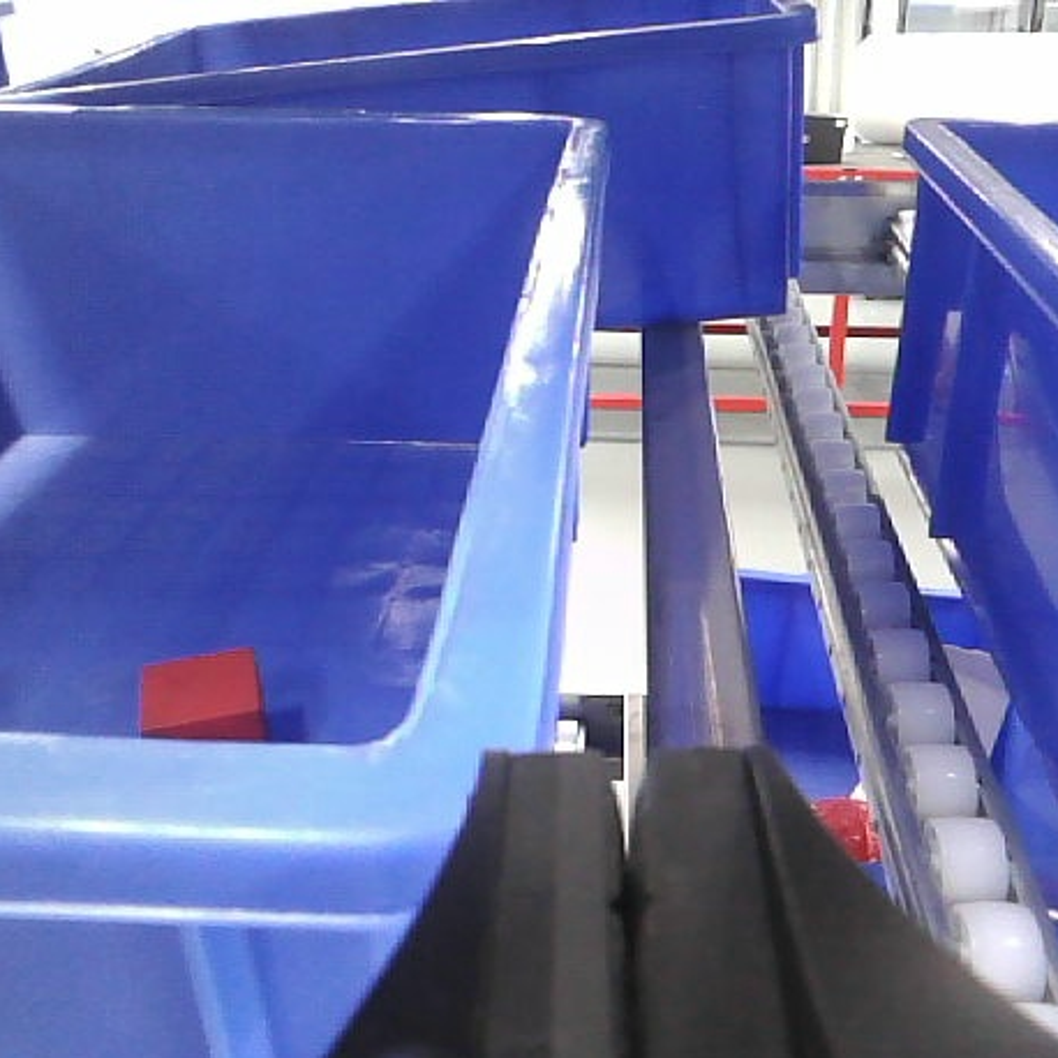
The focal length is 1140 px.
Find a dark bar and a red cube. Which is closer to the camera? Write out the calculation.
Dark bar: at (694, 532), depth ≈ 52.1 cm
Red cube: at (199, 689), depth ≈ 36.7 cm
Depths: 36.7 < 52.1
Answer: red cube
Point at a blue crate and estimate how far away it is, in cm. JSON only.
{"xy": [511, 532], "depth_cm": 20.1}
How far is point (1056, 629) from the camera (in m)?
0.401
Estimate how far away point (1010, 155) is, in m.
0.531
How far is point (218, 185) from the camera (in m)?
0.543
